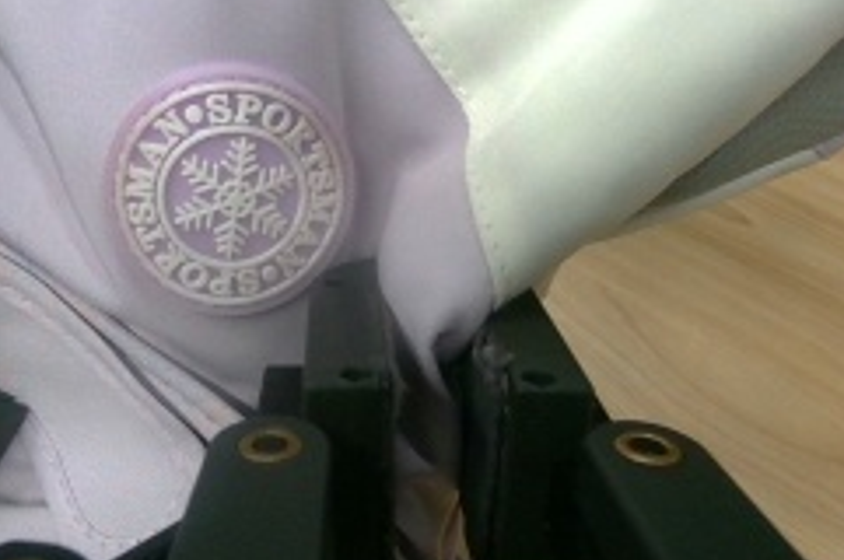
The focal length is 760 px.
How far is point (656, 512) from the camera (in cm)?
6.1
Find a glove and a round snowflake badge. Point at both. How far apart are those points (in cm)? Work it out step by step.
Glove: at (295, 75), depth ≈ 8.5 cm
Round snowflake badge: at (232, 166), depth ≈ 8.5 cm
Offset across the image ≈ 1.2 cm
Depth offset = 8.5 − 8.5 = 0.0 cm
Straight-line distance = √(offset across the image² + depth offset²) = √(1.2² + 0.0²) = 1.2 cm
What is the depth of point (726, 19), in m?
0.08
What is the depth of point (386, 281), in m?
0.09
